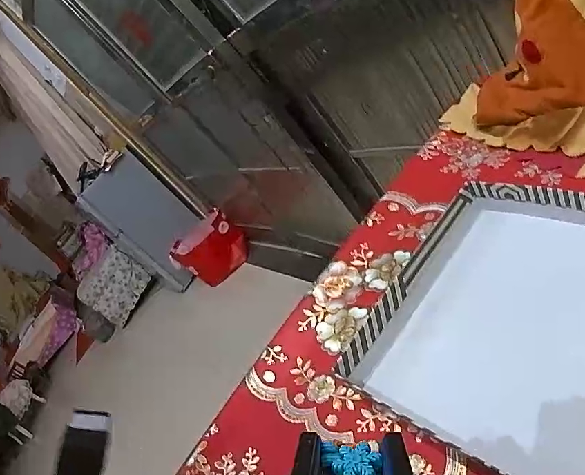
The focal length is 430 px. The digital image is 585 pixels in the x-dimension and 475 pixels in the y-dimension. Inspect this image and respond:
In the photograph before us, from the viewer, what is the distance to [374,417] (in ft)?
1.038

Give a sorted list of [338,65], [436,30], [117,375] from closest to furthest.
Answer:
[436,30], [338,65], [117,375]

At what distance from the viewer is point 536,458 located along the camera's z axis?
0.207 metres

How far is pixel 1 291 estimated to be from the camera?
4.930 meters

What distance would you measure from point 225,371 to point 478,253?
1.820 m

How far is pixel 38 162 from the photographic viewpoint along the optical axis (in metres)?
4.834

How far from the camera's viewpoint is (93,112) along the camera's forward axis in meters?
2.677

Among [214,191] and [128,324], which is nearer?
[214,191]

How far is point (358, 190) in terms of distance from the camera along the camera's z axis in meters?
1.425

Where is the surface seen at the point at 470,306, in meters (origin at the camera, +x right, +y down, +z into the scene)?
(0.148, 0.054, 0.330)

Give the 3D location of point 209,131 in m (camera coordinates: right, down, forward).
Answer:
(-0.359, -0.468, 1.791)

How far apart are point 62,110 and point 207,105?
1984mm

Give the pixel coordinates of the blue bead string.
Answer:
[353, 467]

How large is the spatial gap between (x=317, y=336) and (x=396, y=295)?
10.8cm

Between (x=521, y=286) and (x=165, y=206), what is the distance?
276.7 centimetres

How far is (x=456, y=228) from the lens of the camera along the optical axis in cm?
39.0

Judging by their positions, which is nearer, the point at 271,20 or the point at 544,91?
the point at 544,91

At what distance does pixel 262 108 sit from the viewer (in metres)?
1.264
